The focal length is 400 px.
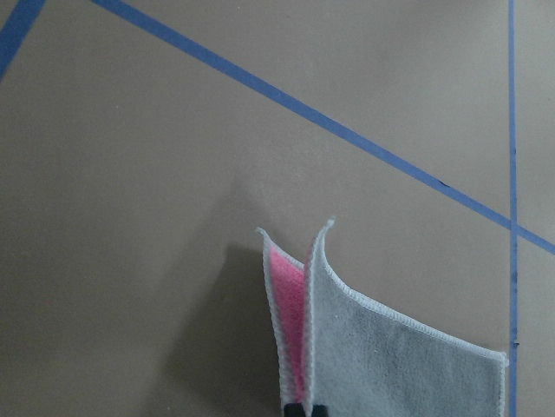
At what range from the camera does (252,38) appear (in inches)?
10.56

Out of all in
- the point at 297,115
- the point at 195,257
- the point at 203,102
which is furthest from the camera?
the point at 297,115

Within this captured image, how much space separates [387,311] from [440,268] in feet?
0.239

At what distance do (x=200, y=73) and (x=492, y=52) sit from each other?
339 mm

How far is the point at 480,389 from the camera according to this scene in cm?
29.5

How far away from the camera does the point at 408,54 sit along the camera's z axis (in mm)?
349

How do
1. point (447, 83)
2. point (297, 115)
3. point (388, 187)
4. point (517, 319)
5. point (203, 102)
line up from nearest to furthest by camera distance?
point (203, 102)
point (297, 115)
point (388, 187)
point (517, 319)
point (447, 83)

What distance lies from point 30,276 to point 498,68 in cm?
45.7

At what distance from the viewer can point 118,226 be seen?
202mm

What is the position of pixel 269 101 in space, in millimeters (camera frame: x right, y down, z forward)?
(-5, -71, 264)

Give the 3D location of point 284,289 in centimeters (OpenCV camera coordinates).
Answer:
(0.4, 4.3, 21.7)

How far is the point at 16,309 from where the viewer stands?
0.173m

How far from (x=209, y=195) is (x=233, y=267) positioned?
4.3 centimetres

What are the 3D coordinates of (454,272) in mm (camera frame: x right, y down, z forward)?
(141, 49, 319)

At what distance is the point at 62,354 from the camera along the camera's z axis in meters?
0.178

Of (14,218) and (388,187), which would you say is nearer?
(14,218)

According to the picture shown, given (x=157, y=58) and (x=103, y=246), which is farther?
(x=157, y=58)

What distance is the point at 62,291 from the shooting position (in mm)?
184

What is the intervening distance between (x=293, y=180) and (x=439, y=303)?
0.486 ft

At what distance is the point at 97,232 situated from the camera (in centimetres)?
19.6

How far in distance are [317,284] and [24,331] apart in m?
0.147

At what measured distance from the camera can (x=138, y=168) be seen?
21.2 centimetres

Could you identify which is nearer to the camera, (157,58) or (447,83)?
(157,58)
